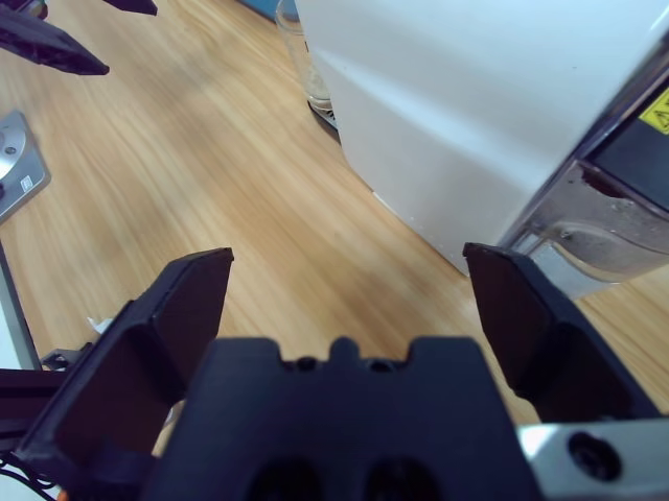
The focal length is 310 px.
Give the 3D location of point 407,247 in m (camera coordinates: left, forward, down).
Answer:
(-0.060, 0.291, -0.017)

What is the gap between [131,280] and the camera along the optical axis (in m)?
0.328

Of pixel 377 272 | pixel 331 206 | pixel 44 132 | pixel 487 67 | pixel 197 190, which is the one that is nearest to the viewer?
pixel 487 67

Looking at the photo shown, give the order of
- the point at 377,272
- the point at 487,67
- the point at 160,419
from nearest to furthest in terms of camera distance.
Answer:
the point at 160,419 → the point at 487,67 → the point at 377,272

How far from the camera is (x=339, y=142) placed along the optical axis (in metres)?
0.341

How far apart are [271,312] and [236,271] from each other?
5.8cm

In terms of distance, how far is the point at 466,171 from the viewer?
0.170 m

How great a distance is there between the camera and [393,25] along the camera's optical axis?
14.3 cm

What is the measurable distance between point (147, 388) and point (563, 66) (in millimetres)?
157

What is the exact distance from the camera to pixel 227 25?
0.432 m

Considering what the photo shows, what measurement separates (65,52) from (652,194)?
0.325 meters

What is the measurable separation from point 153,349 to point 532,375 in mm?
97

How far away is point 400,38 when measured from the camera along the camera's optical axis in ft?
0.477

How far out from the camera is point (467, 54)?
12.4 cm

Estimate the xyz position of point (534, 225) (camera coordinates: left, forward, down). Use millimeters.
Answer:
(-103, 167, -21)

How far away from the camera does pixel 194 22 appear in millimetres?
448

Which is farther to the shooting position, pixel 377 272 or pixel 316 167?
pixel 316 167

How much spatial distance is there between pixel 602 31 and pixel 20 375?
35.4cm

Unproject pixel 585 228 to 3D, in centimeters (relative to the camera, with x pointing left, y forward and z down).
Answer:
(-11.0, 14.0, -1.7)

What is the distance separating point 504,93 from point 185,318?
141 millimetres

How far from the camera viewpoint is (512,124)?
0.129 metres

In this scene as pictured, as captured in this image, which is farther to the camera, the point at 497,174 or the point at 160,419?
the point at 497,174

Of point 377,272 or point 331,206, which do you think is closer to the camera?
point 377,272
